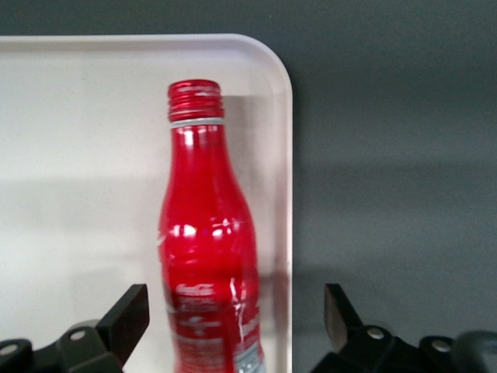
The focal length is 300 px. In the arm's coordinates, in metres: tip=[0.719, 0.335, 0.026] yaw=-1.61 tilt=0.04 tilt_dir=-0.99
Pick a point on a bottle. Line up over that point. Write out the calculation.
Bottle: at (206, 256)
Going straight down, the gripper lands at: (233, 289)
Gap right in the image ≈ -0.011 m
Gap up in the image ≈ 0.023 m
Image right, in the arm's axes = (cos(yaw), sin(yaw)) = (cos(-1.61), sin(-1.61)) = (-0.039, -0.999)
Image up, in the arm's axes = (-sin(yaw), cos(yaw)) = (0.999, -0.039)
Move = gap right * image right + gap up * image up = -0.011 * (-0.039, -0.999) + 0.023 * (0.999, -0.039) = (0.023, 0.010) m
New position = tip + move = (0.719, 0.335) + (0.023, 0.010) = (0.742, 0.345) m
Length of the move = sqrt(0.023^2 + 0.010^2) = 0.025 m
Lined up before moving (within 0.02 m)? 0.025 >= 0.02, so no
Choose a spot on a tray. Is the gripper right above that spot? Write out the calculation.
Tray: at (78, 155)
Going straight down, the gripper lands at: (233, 289)
Gap right in the image ≈ -0.095 m
Gap up in the image ≈ 0.070 m
Image right, in the arm's axes = (cos(yaw), sin(yaw)) = (cos(-1.61), sin(-1.61)) = (-0.039, -0.999)
Image up, in the arm's axes = (-sin(yaw), cos(yaw)) = (0.999, -0.039)
Move = gap right * image right + gap up * image up = -0.095 * (-0.039, -0.999) + 0.070 * (0.999, -0.039) = (0.074, 0.092) m
New position = tip + move = (0.719, 0.335) + (0.074, 0.092) = (0.793, 0.427) m
Length of the move = sqrt(0.074^2 + 0.092^2) = 0.118 m
Lined up (within 0.02 m)? 0.118 >= 0.02, so no
